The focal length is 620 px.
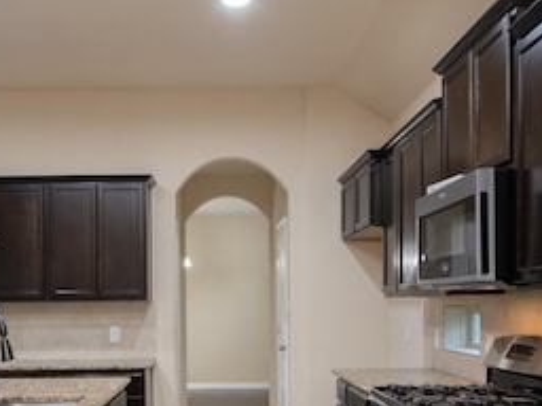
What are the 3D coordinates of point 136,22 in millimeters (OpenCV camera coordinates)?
(-860, -1109, 4019)

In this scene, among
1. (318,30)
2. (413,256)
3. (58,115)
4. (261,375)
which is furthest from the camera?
(261,375)

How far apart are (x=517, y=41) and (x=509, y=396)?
148cm

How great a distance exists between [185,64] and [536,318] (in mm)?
3016

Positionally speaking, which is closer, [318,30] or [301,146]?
[318,30]

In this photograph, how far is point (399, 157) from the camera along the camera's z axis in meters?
3.94

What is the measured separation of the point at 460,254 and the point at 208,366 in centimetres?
756

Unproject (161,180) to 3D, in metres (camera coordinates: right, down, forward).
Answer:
(-0.91, -0.16, 5.11)

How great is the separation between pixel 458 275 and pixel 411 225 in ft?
3.44

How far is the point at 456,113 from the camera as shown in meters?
2.97

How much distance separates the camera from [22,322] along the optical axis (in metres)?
4.78

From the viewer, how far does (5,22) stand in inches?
154

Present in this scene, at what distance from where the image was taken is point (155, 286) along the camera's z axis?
16.3 feet

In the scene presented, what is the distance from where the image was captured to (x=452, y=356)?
3.87 meters

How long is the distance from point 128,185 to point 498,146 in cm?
300

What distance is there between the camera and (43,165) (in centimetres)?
500

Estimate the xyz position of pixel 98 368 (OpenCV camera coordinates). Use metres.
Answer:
(-1.26, 1.22, 4.29)

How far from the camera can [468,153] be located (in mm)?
2782

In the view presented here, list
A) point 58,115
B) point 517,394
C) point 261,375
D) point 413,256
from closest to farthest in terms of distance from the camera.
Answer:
point 517,394 → point 413,256 → point 58,115 → point 261,375

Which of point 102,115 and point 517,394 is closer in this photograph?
point 517,394

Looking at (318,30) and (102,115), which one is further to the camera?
(102,115)

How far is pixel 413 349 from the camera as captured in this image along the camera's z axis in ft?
14.9

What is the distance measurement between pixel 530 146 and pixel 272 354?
501 centimetres
